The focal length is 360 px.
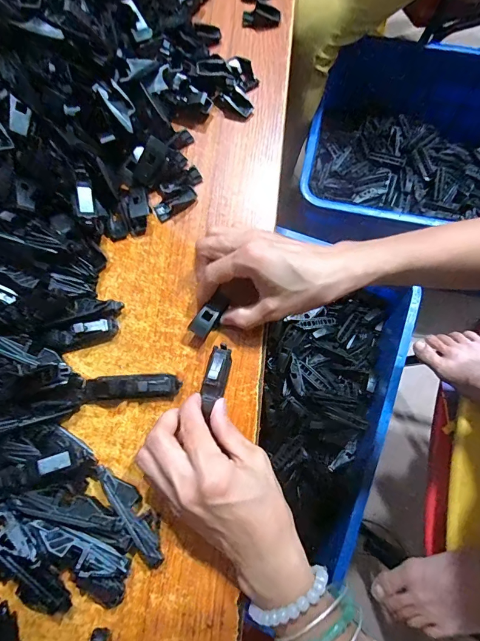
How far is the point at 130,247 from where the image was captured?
34.2cm

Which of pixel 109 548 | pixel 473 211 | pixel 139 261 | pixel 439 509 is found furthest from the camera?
pixel 473 211

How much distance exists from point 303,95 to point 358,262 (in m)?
0.50

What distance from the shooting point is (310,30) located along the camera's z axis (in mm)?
566

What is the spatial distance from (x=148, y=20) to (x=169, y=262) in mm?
233

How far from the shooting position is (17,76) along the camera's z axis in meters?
0.31

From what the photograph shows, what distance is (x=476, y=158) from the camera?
81.2 centimetres

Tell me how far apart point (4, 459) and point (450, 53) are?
990 mm

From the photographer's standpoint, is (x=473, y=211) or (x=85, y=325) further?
(x=473, y=211)

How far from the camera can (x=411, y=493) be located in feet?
2.63

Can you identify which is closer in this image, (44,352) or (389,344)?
(44,352)

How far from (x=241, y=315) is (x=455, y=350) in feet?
1.15

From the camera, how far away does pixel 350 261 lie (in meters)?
0.28

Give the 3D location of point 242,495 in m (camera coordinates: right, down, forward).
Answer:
(0.002, 0.110, 0.226)

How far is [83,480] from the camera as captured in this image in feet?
0.93

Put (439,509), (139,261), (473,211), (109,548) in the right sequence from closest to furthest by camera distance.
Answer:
(109,548)
(139,261)
(439,509)
(473,211)

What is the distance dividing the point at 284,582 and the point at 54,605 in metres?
0.17

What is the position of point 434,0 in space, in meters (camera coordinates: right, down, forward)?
(0.401, -0.657, 0.730)

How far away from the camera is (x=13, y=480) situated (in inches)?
10.52

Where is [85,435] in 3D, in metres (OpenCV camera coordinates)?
(-0.126, 0.094, 0.301)

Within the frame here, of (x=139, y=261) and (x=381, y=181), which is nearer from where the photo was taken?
(x=139, y=261)

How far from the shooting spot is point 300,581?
0.755ft

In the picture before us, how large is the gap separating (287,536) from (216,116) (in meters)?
0.38
